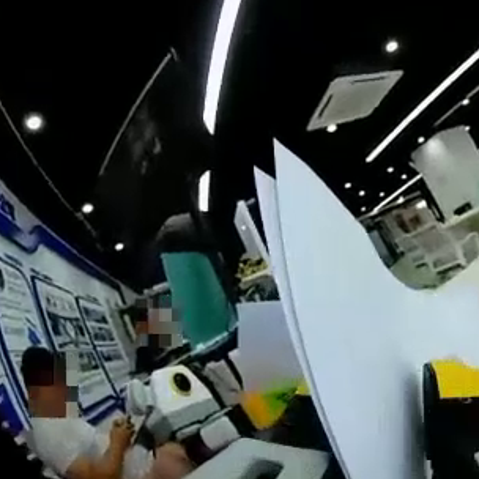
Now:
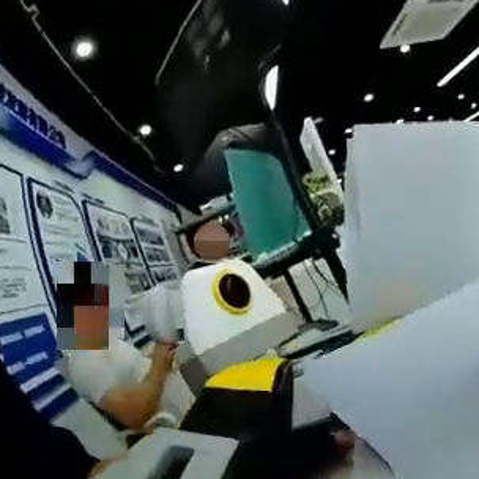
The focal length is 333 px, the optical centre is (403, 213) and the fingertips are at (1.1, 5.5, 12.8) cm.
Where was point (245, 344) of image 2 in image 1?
[190, 413]
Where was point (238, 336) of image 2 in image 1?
[186, 408]
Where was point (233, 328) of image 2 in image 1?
[182, 404]
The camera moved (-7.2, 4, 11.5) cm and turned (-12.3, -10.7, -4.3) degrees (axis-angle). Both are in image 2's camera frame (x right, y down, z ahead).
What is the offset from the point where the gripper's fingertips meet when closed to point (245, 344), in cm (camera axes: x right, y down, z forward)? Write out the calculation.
In image 1: (190, 413)
Lens distortion: too large to triangulate
Depth ≈ 17.7 cm
Right of the camera ≈ -9.8 cm
Down from the camera ≈ 8.1 cm
From the fingertips = (right, down, depth) - fingertips = (-9.8, 8.1, 17.7) - (1.1, 5.5, 12.8) = (-10.9, 2.6, 4.9) cm
Would the fingertips close on that exact spot? no
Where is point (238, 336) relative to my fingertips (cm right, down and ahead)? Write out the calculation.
In image 1: (186, 408)
Lens distortion: too large to triangulate
Depth ≈ 17.6 cm
Right of the camera ≈ -10.1 cm
Down from the camera ≈ 7.6 cm
From the fingertips = (right, down, depth) - fingertips = (-10.1, 7.6, 17.6) - (1.1, 5.5, 12.8) = (-11.2, 2.1, 4.8) cm
Would the fingertips close on that exact spot? no
